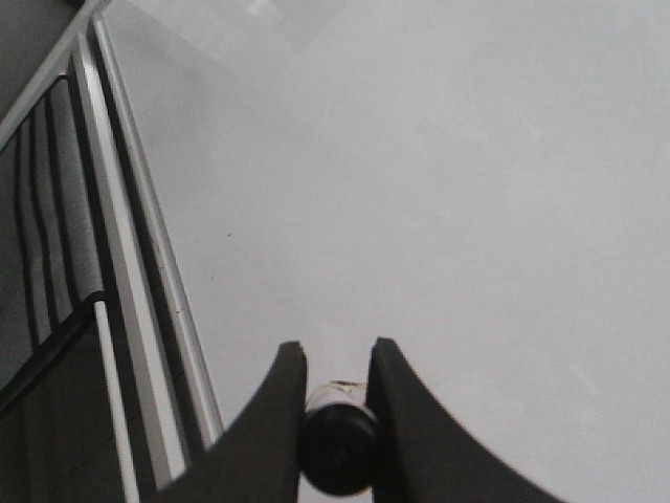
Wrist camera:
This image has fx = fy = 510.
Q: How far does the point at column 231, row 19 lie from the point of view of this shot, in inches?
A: Estimated at 19.4 inches.
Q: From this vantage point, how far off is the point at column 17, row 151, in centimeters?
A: Approximately 71.5 centimeters.
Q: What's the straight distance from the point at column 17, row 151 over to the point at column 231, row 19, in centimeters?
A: About 41.8 centimeters.
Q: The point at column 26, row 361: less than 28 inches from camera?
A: Yes
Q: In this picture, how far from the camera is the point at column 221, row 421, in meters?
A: It's roughly 0.350 meters from the lens.
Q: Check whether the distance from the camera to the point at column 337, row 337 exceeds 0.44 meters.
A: No
